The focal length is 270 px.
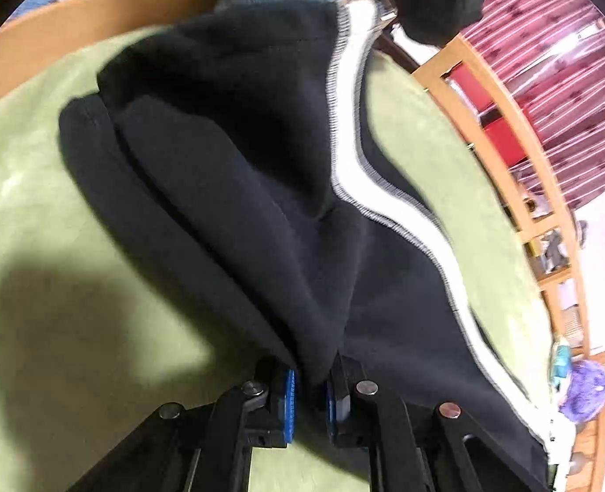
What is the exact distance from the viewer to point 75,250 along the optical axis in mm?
91

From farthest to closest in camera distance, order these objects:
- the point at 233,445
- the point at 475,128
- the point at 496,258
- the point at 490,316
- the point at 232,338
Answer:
1. the point at 475,128
2. the point at 496,258
3. the point at 490,316
4. the point at 232,338
5. the point at 233,445

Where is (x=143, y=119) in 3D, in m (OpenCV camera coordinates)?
(-0.080, -0.066, 0.109)

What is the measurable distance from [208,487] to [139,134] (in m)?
0.14

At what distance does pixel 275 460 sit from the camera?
102 mm

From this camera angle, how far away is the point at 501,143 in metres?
1.47

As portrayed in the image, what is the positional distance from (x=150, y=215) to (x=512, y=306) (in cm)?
63.8

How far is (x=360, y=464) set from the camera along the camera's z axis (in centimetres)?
11.3

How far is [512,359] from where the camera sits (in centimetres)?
36.4

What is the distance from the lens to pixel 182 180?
11.0cm

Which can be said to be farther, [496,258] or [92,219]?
[496,258]

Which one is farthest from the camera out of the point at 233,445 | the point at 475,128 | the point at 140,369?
the point at 475,128

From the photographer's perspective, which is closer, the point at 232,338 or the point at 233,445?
the point at 233,445

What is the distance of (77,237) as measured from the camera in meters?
0.09

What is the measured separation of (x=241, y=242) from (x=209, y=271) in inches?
0.73

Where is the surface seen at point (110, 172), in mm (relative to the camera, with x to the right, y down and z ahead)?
(-92, -37, 102)

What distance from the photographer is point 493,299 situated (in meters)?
0.37

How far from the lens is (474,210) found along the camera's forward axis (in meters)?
0.47

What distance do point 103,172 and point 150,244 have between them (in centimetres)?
4.6

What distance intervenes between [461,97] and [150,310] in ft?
5.94

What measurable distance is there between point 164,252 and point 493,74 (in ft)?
3.01

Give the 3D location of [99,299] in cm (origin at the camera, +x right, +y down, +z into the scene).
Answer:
(-8.8, 2.1, 9.1)

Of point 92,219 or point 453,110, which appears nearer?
point 92,219
